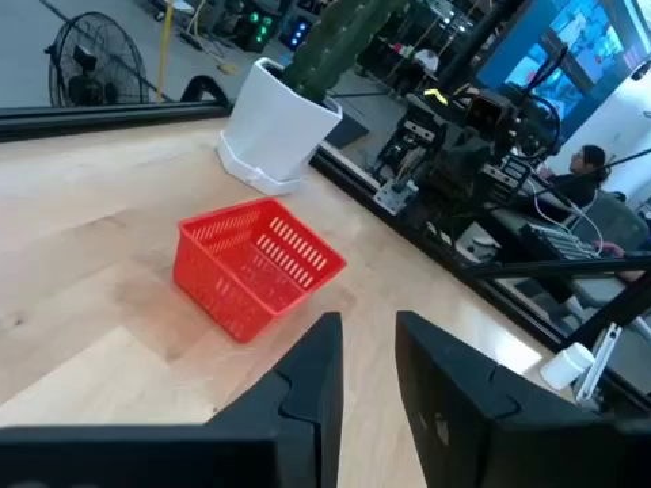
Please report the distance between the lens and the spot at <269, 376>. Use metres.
0.072 metres
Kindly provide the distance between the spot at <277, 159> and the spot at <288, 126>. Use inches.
2.0 inches
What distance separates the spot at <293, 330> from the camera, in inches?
16.8 inches
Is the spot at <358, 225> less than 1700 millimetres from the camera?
yes
